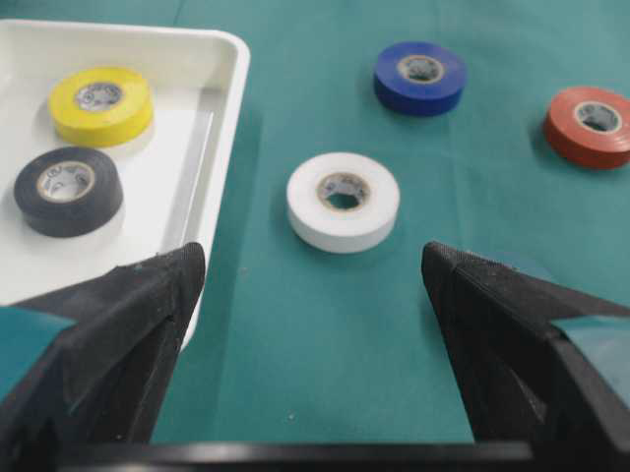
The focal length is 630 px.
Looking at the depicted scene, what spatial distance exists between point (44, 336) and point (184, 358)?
0.904 ft

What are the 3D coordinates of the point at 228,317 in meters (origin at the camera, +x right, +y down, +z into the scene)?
(-0.047, 0.053, 0.382)

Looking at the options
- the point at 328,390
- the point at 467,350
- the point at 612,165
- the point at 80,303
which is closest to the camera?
the point at 80,303

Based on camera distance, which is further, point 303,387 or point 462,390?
point 303,387

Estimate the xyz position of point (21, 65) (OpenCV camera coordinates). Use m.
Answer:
(-0.233, -0.135, 0.509)

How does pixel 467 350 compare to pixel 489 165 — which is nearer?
pixel 467 350

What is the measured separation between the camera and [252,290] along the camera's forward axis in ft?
1.294

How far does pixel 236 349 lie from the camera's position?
1.211ft

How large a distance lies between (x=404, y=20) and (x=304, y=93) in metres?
0.143

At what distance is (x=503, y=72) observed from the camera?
1.768 feet

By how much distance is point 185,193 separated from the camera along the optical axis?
0.443 meters

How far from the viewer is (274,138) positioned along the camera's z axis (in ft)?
1.577

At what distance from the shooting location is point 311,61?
1.772ft

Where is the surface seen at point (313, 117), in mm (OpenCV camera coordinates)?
(6, -90, 496)

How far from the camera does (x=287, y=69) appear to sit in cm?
53.3

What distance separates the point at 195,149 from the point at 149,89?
0.209ft

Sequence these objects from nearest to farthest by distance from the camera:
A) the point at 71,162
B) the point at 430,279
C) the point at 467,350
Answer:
the point at 467,350, the point at 430,279, the point at 71,162

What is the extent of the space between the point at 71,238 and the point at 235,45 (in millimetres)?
192

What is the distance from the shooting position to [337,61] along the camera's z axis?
541 millimetres

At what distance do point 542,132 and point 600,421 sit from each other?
443 mm

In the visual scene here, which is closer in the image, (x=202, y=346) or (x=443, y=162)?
(x=202, y=346)

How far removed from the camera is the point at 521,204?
17.55 inches

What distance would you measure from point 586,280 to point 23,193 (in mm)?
372
